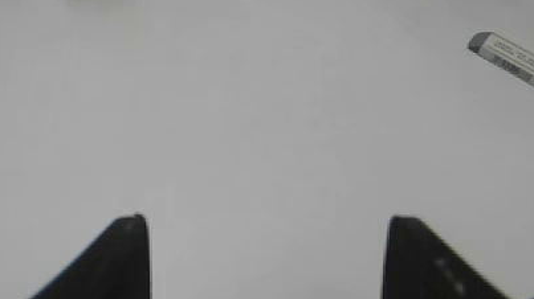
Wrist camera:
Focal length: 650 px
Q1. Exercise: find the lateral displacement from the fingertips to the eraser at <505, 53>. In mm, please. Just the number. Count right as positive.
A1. +159

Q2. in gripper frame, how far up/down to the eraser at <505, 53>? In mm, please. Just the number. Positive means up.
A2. -57

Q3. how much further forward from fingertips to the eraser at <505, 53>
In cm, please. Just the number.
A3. 30.0

